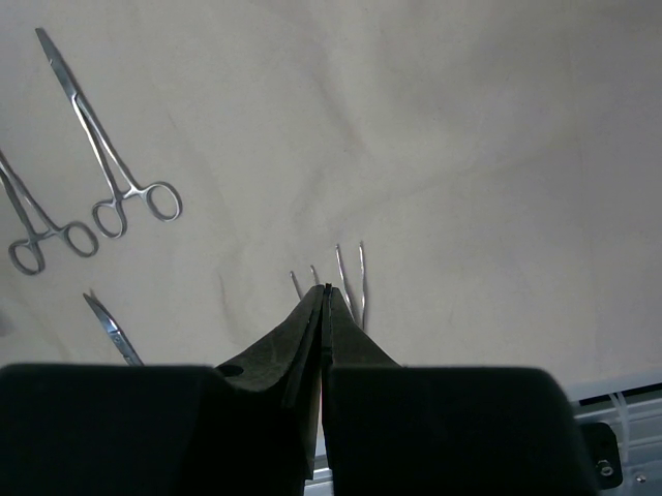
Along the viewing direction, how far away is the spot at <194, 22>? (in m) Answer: Roughly 0.244 m.
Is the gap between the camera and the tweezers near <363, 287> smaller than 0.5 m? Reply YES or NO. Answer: YES
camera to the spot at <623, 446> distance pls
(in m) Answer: Maybe 0.342 m.
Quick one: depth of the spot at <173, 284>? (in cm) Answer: 31.6 cm or so.
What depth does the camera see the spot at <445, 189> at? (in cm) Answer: Depth: 27.2 cm.
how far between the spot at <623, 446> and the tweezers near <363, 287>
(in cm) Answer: The distance is about 26.7 cm.
